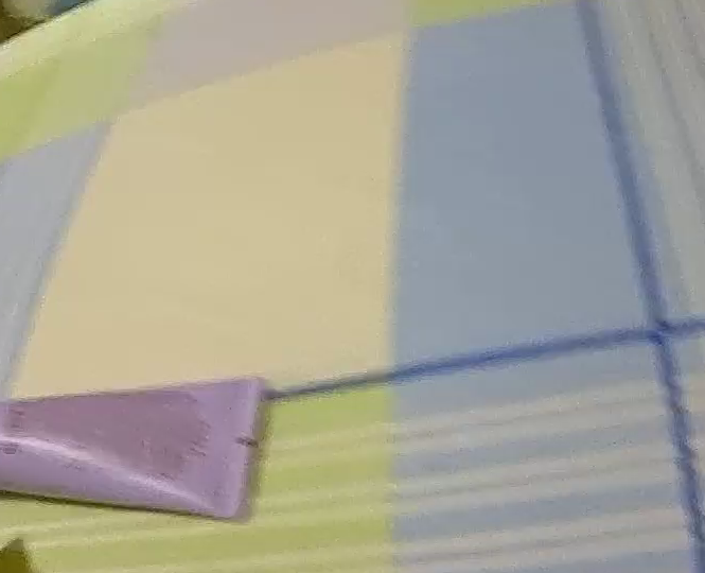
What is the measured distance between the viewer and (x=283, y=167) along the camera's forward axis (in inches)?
11.79

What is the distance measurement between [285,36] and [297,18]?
15 mm

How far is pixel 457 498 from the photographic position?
0.194 metres

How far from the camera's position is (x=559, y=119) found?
26.8 cm

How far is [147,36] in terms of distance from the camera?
0.419m

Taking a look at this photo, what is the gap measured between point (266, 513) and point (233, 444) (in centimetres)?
2.5

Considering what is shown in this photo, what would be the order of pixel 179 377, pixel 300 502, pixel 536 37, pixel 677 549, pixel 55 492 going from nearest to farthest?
1. pixel 677 549
2. pixel 300 502
3. pixel 55 492
4. pixel 179 377
5. pixel 536 37

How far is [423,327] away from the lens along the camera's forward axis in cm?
23.1

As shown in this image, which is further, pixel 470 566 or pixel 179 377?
pixel 179 377

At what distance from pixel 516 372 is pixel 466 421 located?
1.9 cm

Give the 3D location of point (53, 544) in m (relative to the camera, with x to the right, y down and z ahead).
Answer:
(-0.096, 0.078, 0.229)

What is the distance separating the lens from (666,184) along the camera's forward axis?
0.769ft

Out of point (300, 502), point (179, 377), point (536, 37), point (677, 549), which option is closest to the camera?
point (677, 549)

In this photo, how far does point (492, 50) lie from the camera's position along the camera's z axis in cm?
30.5

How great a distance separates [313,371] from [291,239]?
0.058m

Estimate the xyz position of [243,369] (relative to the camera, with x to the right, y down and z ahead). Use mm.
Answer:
(-34, 25, 244)

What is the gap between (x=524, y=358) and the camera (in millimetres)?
213

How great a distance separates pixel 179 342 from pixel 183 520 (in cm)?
6.6

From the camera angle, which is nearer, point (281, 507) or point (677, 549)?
point (677, 549)

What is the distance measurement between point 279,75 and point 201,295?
0.395 ft

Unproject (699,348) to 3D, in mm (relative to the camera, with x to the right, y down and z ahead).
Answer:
(92, 15, 196)

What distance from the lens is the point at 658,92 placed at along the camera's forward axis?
0.857 ft
